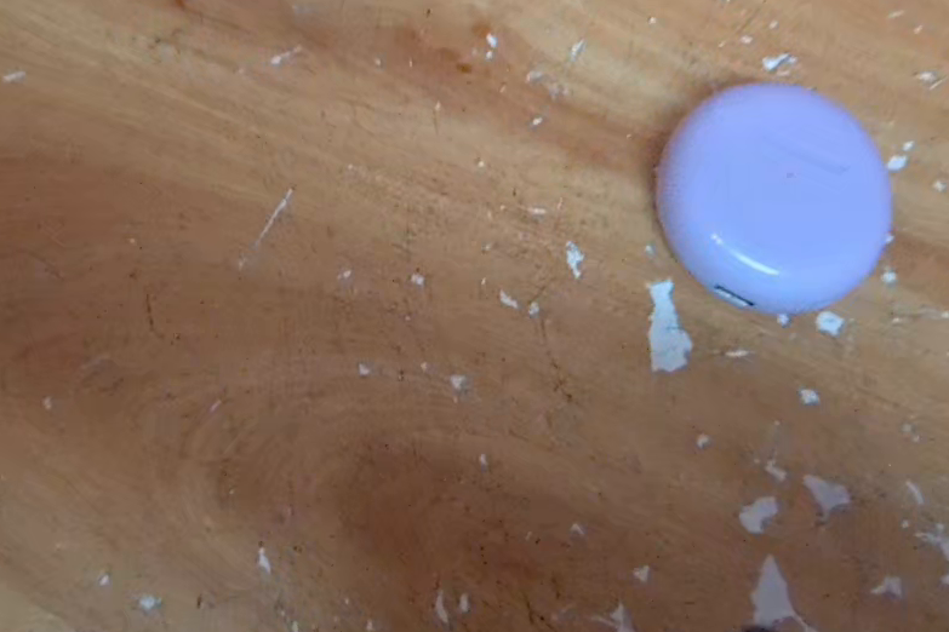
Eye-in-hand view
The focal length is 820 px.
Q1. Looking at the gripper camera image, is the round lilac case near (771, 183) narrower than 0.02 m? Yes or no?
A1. no

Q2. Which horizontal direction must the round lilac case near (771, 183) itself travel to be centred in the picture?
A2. left

